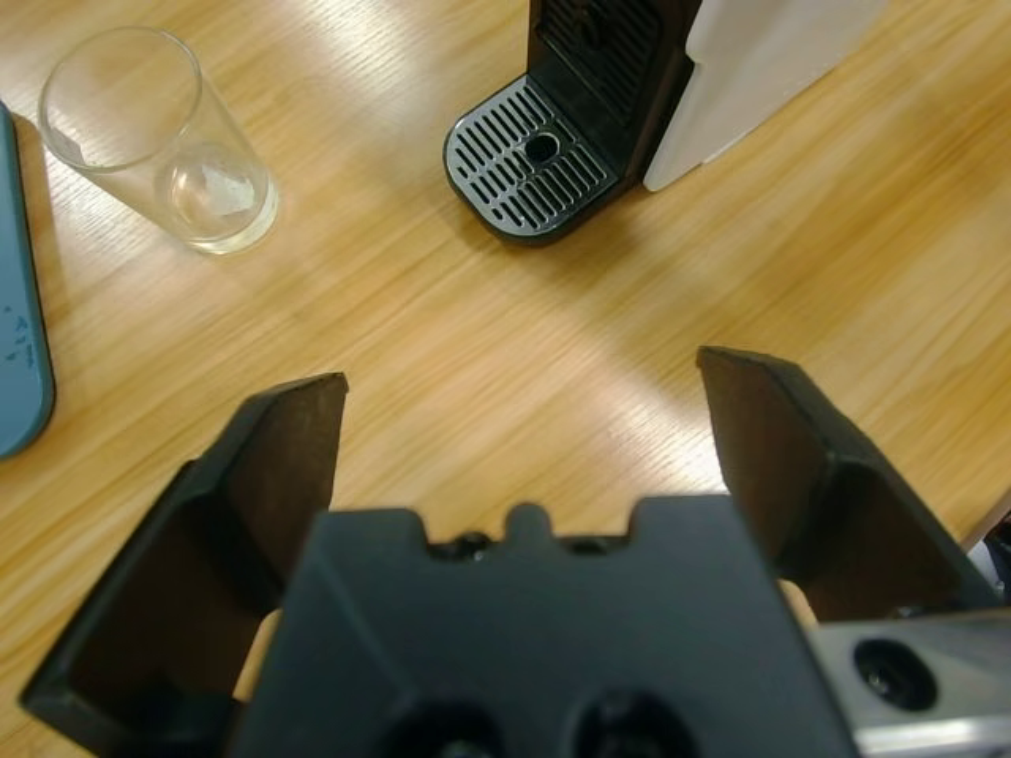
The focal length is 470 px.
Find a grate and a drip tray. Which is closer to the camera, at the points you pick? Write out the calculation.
Grate: pixel (608, 40), depth ≈ 19.7 cm
Drip tray: pixel (522, 165), depth ≈ 25.8 cm
Comparison: 19.7 < 25.8
Closer: grate
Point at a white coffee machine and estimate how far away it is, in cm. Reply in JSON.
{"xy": [637, 90], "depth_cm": 20.4}
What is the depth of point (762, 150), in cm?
29.0
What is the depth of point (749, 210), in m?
0.284
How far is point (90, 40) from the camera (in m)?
0.190
